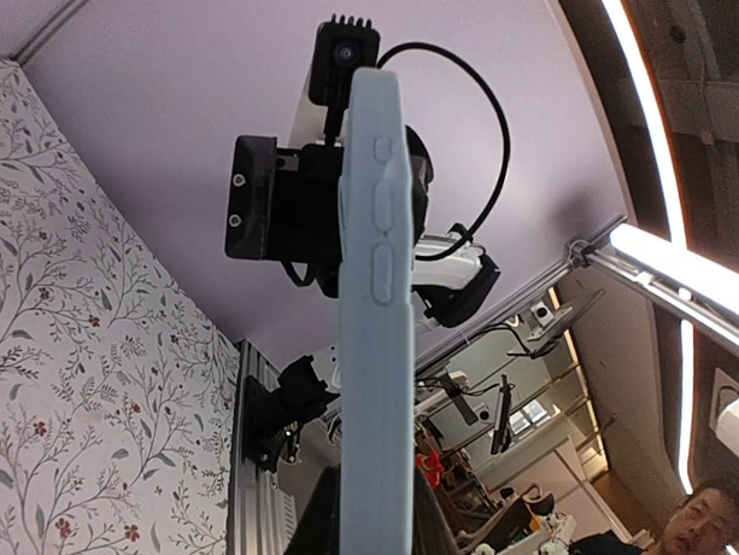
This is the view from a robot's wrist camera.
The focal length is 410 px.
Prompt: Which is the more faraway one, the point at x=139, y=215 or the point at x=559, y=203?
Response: The point at x=559, y=203

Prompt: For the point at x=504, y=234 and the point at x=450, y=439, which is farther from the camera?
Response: The point at x=450, y=439

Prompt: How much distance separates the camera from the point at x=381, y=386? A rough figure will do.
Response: 65mm

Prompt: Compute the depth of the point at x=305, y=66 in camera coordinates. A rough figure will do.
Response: 643mm

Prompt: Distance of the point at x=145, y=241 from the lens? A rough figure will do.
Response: 673mm

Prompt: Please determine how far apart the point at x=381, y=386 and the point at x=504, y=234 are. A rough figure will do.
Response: 847mm

